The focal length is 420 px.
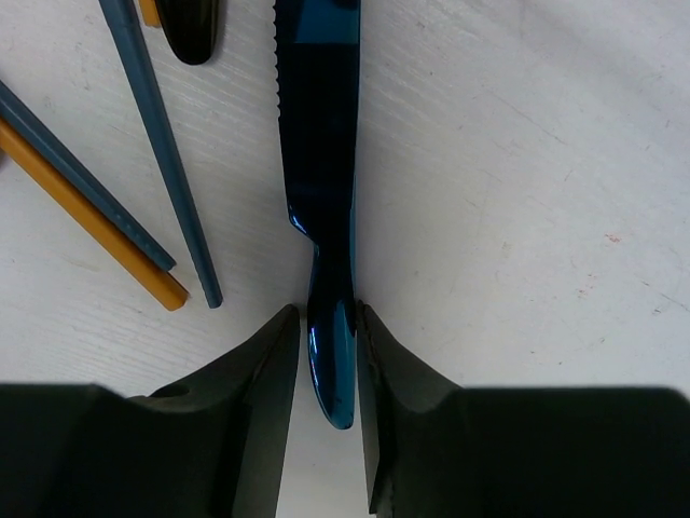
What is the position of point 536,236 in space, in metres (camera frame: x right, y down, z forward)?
(0.059, -0.009, 0.130)

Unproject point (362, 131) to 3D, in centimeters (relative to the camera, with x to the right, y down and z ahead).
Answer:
(0.5, -3.5, 11.0)

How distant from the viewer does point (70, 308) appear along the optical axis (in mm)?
148

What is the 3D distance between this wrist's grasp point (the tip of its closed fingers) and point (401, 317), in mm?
26

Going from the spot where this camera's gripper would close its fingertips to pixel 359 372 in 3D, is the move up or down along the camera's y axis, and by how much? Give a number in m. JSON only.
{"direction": "down", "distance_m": 0.021}

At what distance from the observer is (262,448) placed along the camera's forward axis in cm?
8.6

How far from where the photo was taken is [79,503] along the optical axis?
0.033m

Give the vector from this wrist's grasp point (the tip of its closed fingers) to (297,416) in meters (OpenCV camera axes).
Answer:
(-0.015, 0.050, 0.036)

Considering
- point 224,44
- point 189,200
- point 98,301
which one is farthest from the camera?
point 98,301

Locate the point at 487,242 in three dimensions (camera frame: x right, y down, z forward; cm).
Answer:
(4.4, -0.7, 13.1)

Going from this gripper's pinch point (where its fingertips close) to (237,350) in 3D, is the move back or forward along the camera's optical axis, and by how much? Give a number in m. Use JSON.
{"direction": "back", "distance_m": 0.049}

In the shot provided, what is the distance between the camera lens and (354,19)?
93 mm

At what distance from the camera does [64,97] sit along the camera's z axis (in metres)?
0.105

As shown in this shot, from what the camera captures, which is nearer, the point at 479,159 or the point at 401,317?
the point at 479,159

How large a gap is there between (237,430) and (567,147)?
10.7 cm

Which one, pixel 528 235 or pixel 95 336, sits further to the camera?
pixel 95 336

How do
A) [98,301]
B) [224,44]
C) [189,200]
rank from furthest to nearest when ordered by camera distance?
[98,301], [189,200], [224,44]

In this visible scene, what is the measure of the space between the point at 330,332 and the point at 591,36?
111mm

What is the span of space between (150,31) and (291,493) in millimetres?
223

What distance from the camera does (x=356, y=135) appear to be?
0.109 m

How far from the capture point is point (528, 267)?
0.137 m

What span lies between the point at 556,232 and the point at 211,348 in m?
0.127

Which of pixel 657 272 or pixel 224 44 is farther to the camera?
pixel 657 272

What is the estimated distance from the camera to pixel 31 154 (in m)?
0.111

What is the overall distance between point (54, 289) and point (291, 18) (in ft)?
0.390

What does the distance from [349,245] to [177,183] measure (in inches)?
2.05

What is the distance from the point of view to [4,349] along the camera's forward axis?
16.0cm
